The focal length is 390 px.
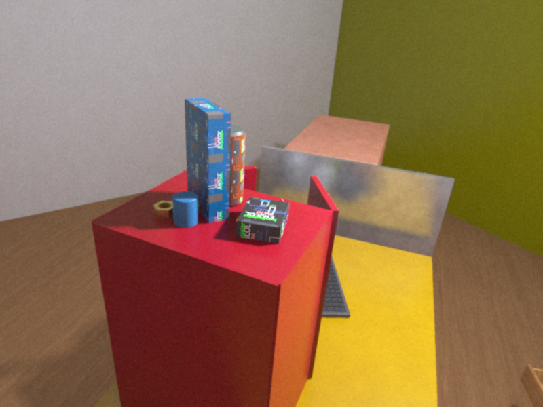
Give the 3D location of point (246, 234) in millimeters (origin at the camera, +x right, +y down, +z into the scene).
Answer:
(-38, 47, 602)

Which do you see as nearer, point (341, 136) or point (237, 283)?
point (237, 283)

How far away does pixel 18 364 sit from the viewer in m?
1.945

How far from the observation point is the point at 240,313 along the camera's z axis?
0.557 metres

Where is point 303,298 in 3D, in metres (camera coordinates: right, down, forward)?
(0.052, 0.158, 0.653)

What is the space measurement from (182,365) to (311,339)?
28.0 cm

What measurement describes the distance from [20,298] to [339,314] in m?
2.129

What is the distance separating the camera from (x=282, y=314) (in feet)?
1.820

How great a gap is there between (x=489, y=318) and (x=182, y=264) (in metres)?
2.497

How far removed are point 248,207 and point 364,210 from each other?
950 millimetres

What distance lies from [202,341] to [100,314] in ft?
6.335

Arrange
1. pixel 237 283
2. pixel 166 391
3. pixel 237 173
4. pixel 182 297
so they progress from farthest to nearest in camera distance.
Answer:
1. pixel 166 391
2. pixel 237 173
3. pixel 182 297
4. pixel 237 283

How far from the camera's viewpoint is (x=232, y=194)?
68.2 centimetres

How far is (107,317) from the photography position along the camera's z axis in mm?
704

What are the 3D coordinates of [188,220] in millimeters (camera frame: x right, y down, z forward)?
(-130, 26, 618)

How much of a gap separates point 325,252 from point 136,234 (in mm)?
336

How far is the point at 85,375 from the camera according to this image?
1.915m

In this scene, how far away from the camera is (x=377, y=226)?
1511 mm

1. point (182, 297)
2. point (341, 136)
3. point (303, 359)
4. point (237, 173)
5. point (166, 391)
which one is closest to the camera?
point (182, 297)

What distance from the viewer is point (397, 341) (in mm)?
1033

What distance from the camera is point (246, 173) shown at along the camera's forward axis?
0.868 metres

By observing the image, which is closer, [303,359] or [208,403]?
[208,403]
